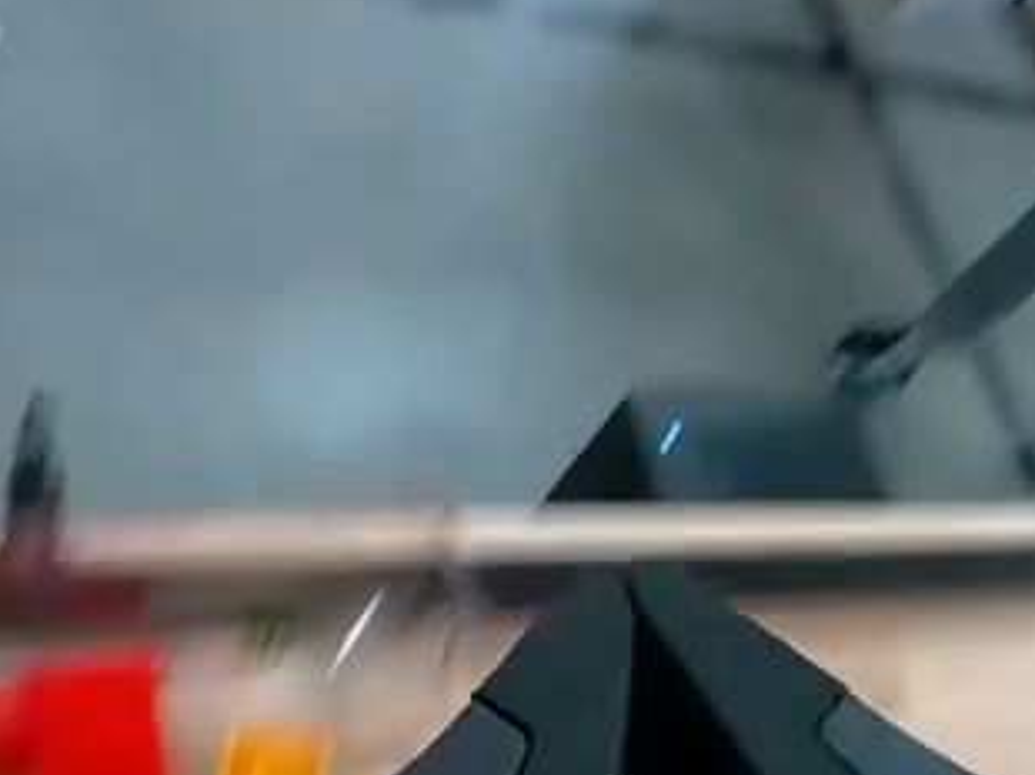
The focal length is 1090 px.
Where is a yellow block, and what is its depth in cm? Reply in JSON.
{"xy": [265, 769], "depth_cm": 32.8}
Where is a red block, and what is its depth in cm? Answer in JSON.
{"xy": [61, 733], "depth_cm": 30.5}
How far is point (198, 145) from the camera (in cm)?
156.7
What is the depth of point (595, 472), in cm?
95.8
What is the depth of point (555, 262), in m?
1.70
